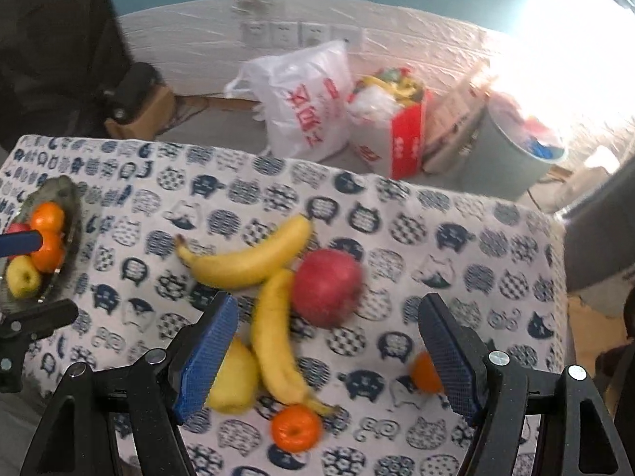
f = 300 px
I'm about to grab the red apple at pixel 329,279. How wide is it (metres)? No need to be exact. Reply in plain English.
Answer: Around 0.06 meters across.
